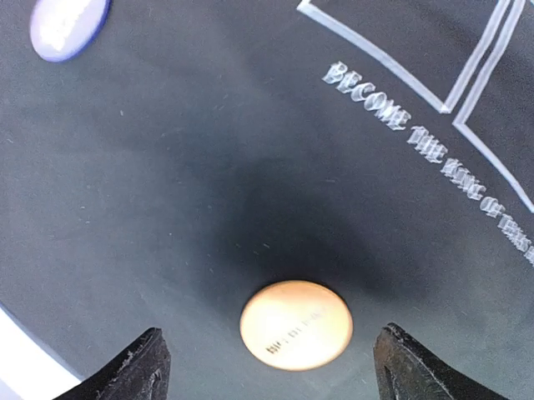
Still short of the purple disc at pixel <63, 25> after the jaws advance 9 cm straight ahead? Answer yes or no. No
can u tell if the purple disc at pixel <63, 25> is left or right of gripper From what I can see, left.
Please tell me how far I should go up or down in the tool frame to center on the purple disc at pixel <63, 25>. The gripper should go 12.1 cm up.
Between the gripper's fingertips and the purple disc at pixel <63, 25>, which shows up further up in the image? In the image, the purple disc at pixel <63, 25> appears further up.
